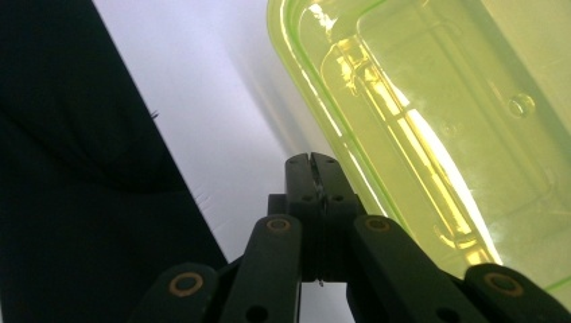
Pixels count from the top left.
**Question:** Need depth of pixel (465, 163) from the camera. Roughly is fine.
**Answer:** The depth is 136 millimeters.

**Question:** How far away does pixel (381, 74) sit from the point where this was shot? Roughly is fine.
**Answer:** 126 millimeters.

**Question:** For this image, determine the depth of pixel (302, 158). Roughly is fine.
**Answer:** Somewhere near 116 millimeters.

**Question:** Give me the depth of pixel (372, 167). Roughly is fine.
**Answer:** Depth: 128 millimeters.

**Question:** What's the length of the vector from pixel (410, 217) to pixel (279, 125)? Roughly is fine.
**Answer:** Best guess: 72 millimeters.

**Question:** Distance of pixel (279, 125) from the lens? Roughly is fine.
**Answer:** That's 144 millimeters.

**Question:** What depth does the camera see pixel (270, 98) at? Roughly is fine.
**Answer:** Maybe 144 millimeters.

